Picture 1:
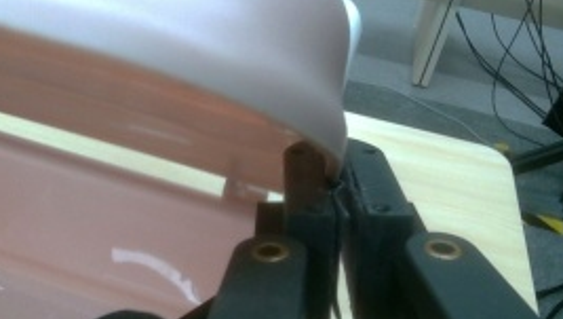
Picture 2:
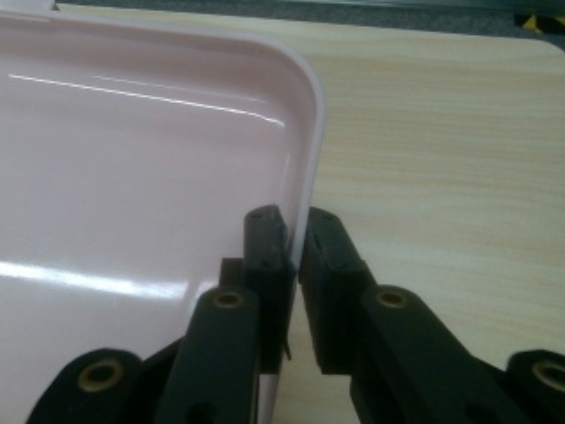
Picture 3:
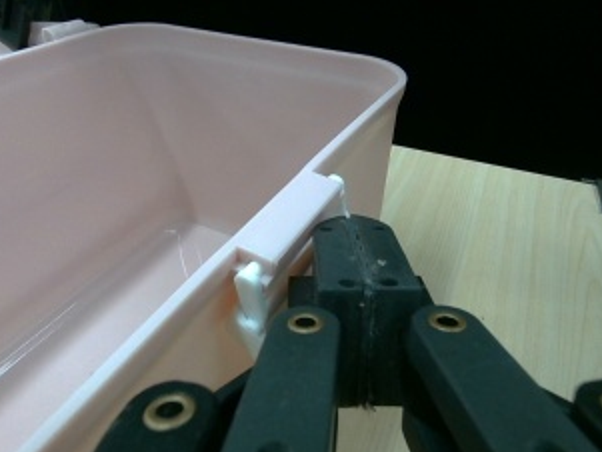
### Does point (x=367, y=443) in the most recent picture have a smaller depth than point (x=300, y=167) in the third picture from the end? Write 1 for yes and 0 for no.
0

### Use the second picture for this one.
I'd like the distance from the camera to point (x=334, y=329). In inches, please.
3.0 in

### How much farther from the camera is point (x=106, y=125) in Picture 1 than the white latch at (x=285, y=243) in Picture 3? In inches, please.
4.1 in

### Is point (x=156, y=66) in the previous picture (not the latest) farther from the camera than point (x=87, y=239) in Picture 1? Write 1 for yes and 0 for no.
0

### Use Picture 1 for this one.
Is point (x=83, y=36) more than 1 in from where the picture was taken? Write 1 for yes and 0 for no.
1

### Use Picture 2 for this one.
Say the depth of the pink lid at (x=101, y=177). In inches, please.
6.7 in

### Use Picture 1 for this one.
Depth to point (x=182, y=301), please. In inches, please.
10.6 in

